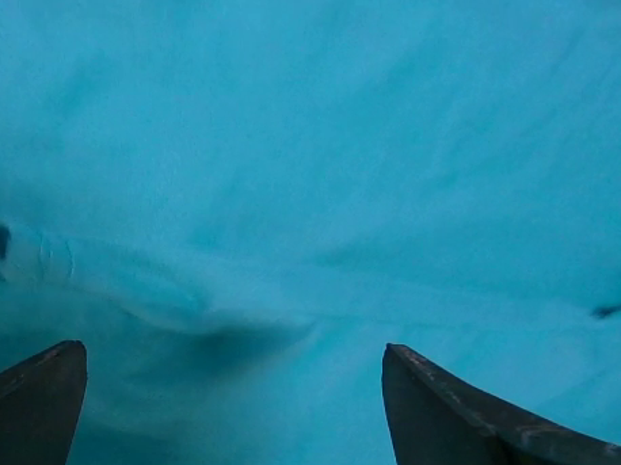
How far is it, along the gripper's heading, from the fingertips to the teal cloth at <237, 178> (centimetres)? 7 cm
